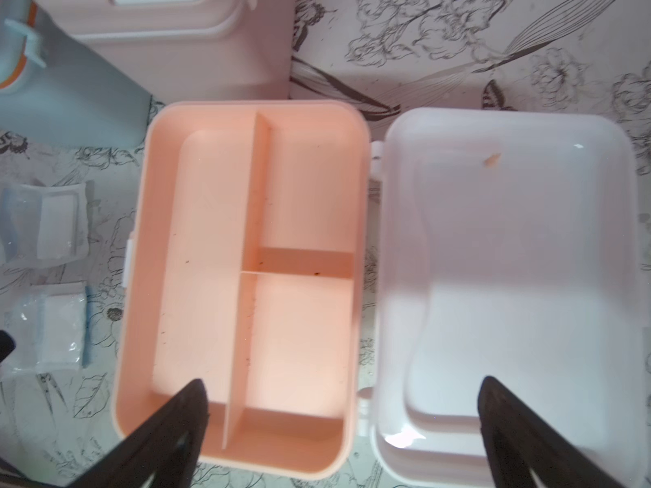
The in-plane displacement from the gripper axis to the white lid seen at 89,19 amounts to 7.3 inches to the left and 5.2 inches up.
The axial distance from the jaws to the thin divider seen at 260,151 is 5.4 inches.
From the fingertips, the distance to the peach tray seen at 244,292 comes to 4.5 inches.
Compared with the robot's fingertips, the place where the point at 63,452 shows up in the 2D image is lower.
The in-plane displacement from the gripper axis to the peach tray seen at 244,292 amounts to 2.6 inches to the left and 1.0 inches down.
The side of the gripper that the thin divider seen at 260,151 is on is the left.
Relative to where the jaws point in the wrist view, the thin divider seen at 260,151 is 2.1 inches up.
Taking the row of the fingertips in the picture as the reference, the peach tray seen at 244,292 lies above it.
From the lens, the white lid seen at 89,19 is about 7.9 inches away.
